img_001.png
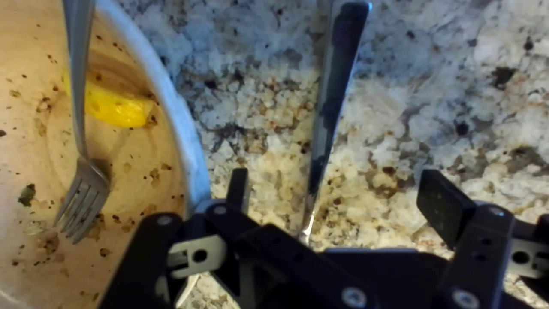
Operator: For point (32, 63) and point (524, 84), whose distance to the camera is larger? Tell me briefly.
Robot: Point (32, 63) is deeper.
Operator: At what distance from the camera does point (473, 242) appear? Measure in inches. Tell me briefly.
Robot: Its depth is about 3.6in.
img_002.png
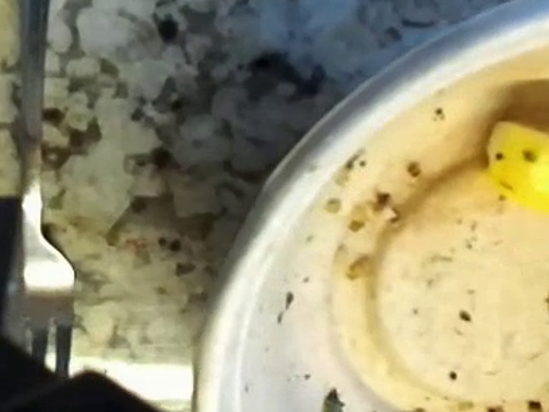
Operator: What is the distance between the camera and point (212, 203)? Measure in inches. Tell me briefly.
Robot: 11.3in.
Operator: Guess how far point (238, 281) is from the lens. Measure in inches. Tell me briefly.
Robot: The camera is 9.0in from point (238, 281).
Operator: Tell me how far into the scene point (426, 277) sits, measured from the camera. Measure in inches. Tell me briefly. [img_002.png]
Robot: It's roughly 12.0in from the lens.
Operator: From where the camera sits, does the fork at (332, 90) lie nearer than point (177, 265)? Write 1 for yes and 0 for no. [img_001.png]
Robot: 0
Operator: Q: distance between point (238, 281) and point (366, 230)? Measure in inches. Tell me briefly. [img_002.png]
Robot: Close to 3.0in.
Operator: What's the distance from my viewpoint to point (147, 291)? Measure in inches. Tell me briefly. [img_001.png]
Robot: Maybe 3.1in.
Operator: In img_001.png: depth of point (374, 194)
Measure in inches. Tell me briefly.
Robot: Around 6.9in.
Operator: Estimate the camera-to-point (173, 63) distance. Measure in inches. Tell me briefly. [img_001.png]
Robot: Approximately 7.3in.
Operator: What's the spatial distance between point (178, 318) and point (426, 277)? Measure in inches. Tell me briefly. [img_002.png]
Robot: Approximately 2.9in.
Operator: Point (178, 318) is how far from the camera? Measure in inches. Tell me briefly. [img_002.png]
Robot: Depth: 11.8in.
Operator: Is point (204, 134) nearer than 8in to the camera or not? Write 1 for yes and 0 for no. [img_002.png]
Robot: 0
